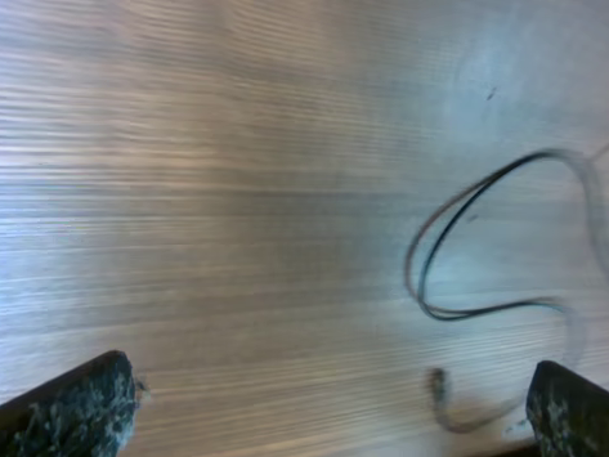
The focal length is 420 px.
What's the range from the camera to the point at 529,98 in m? around 0.224 meters
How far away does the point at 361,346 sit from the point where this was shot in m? around 0.295 meters
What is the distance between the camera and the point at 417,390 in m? around 0.352 meters
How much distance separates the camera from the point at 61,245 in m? around 0.193 meters
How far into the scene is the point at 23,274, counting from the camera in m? around 0.196 meters
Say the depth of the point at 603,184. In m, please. around 0.281 meters
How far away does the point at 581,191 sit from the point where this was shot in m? around 0.277 meters
